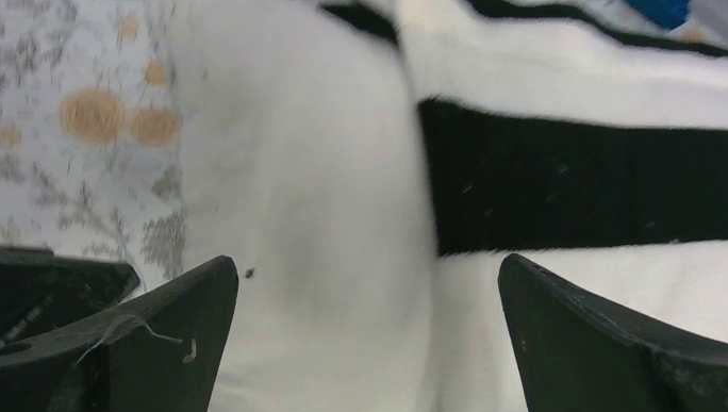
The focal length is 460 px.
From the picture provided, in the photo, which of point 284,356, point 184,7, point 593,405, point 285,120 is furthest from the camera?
point 184,7

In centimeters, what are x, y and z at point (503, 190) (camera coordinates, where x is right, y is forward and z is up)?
(5.8, 19.1, 0.7)

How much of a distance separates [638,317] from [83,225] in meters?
0.34

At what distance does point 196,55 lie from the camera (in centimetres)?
21.2

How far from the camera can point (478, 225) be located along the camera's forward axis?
184 mm

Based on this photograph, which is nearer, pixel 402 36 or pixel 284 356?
pixel 284 356

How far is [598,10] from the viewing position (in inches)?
17.79

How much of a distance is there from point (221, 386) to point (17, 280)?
3.35 inches

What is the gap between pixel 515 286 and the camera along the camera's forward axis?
13.3 centimetres

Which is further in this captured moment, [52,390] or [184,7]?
[184,7]

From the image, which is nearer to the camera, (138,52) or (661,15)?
(138,52)

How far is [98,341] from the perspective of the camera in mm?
80

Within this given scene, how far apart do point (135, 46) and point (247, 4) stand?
15.7 cm

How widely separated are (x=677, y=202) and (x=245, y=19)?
225mm

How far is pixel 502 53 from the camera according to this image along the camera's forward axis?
215 mm

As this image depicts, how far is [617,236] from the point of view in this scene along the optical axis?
0.20 meters

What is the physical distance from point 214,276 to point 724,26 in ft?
2.03

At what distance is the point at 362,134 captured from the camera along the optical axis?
0.19m

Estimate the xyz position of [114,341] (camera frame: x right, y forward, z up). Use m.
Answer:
(-0.044, 0.081, -0.024)

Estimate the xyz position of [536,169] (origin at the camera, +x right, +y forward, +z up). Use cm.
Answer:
(7.5, 19.9, 1.6)

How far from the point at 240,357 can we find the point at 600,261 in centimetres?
15.6

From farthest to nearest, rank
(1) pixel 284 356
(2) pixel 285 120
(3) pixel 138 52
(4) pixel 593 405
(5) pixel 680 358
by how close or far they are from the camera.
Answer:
(3) pixel 138 52
(2) pixel 285 120
(1) pixel 284 356
(4) pixel 593 405
(5) pixel 680 358

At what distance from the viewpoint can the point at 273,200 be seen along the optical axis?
189 mm
